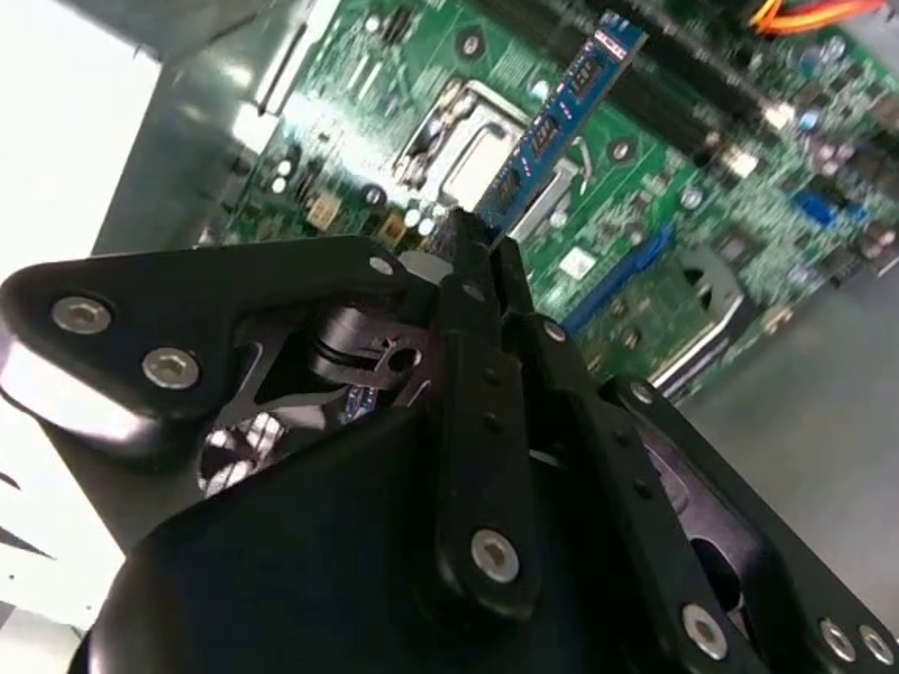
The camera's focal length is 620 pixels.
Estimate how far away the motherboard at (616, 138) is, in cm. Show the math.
Real size ≈ 25.2 cm
Edge pixels: (321, 31), (894, 240)
Apparent size = √((894 - 321)² + (240 - 31)²) = 610 px
Depth = focal length × real size / apparent size = 620 × 25.2 / 610 = 25.6 cm
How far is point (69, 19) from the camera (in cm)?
10.5
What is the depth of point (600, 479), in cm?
8.6
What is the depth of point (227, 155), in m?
0.244
